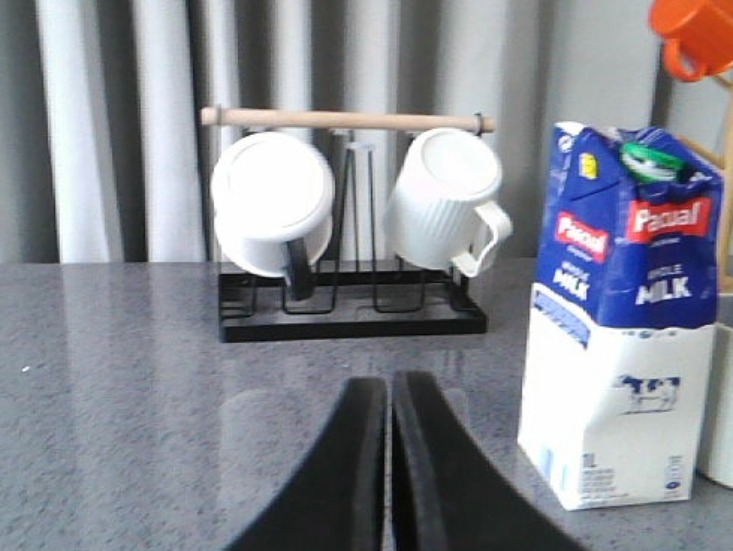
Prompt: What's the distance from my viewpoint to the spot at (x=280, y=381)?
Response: About 0.527 meters from the camera.

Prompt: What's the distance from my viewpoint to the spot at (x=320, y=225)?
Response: About 0.544 meters from the camera.

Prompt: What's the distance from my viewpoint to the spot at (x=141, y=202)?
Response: About 0.766 meters from the camera.

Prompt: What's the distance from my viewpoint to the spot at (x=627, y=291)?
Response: About 0.355 meters from the camera.

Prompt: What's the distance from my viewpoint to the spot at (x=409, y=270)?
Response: About 0.724 meters from the camera.

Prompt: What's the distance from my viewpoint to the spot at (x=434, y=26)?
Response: About 0.752 meters from the camera.

